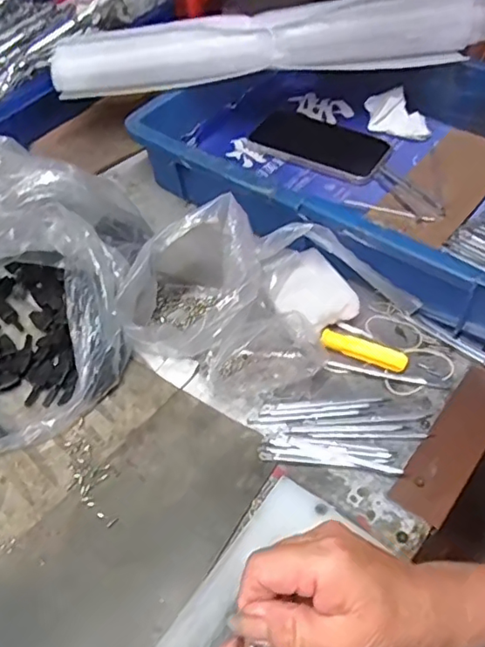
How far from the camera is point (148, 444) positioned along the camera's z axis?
41.4 centimetres

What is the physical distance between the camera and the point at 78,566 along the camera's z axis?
361mm

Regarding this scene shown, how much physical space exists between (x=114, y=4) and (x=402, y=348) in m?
0.507

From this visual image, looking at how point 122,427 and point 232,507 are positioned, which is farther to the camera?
point 122,427

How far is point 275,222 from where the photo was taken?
50.5cm

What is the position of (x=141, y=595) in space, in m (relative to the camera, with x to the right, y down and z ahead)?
(-0.064, 0.175, 0.351)

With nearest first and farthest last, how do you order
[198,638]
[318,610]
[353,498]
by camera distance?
1. [318,610]
2. [198,638]
3. [353,498]

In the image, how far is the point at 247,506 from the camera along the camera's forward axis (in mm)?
384

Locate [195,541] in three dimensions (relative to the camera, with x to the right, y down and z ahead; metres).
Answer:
(-0.031, 0.147, 0.373)

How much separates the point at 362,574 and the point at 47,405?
0.285 metres

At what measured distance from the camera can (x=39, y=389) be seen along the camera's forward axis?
443 millimetres

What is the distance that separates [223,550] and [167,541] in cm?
4.0

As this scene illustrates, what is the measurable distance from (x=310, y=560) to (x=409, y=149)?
1.579 ft

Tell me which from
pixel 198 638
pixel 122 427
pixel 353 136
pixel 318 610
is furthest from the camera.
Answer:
pixel 353 136

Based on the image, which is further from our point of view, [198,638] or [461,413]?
[461,413]

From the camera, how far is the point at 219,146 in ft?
2.093

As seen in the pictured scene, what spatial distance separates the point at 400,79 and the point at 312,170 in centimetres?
13.8

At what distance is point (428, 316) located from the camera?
0.472 metres

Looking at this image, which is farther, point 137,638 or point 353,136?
point 353,136

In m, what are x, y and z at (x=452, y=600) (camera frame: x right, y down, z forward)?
(0.096, 0.127, 0.255)

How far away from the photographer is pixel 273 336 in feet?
1.501

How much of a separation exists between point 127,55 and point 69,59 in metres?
0.056

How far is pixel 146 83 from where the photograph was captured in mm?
568
